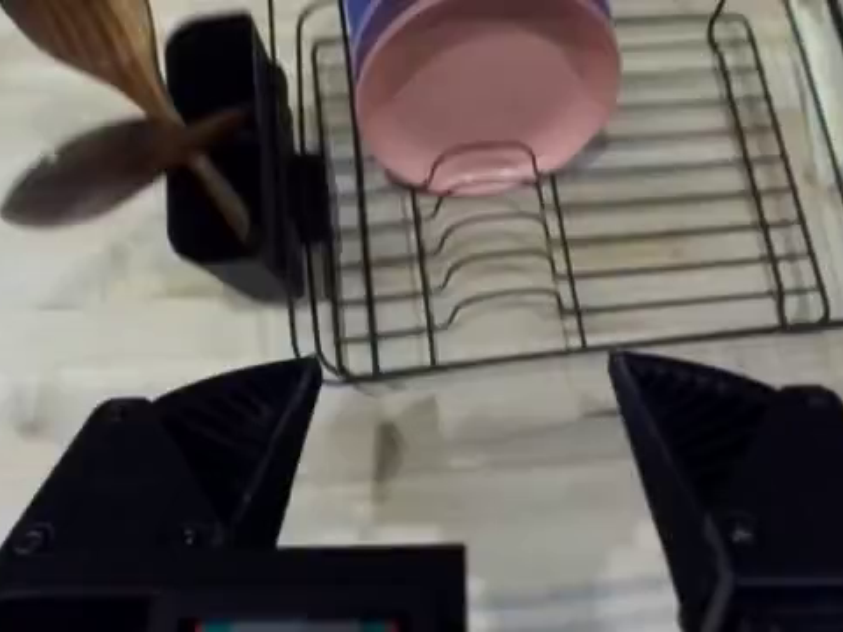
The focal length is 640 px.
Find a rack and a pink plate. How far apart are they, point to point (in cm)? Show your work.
Rack: at (699, 237), depth ≈ 50.8 cm
Pink plate: at (489, 81), depth ≈ 42.9 cm
Offset across the image ≈ 19.6 cm
Depth offset = 50.8 − 42.9 = 7.9 cm
Distance = √(offset across the image² + depth offset²) = √(19.6² + 7.9²) = 21.1 cm
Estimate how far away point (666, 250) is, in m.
0.503
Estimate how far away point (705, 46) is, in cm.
55.8
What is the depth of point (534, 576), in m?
0.435
